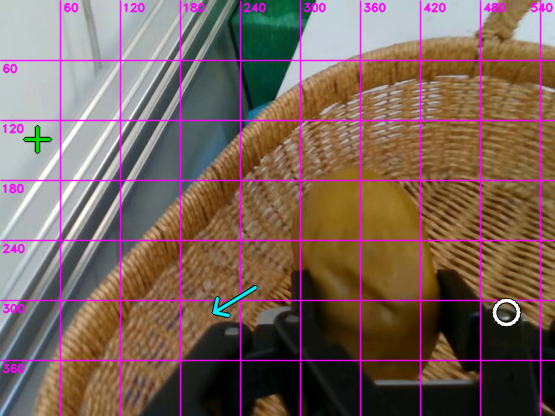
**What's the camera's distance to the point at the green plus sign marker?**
approximately 0.472 metres

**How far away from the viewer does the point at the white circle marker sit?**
approximately 0.140 metres

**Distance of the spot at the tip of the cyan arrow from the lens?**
approximately 0.292 metres

